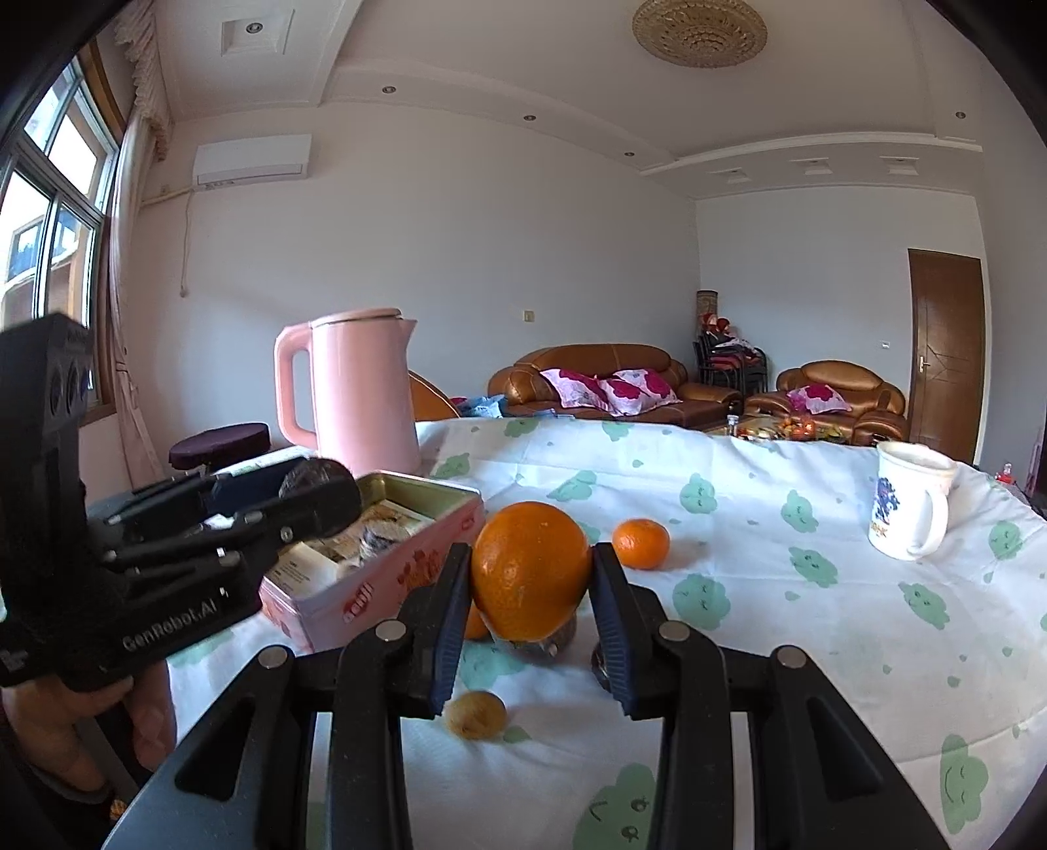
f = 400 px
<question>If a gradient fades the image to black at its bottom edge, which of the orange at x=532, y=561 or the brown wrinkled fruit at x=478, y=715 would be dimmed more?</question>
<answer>The brown wrinkled fruit.</answer>
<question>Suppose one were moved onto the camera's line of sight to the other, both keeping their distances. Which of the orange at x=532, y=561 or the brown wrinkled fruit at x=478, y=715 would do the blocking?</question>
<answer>The orange.</answer>
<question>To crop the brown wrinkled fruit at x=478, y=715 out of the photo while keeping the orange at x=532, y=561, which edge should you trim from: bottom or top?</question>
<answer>Bottom.</answer>
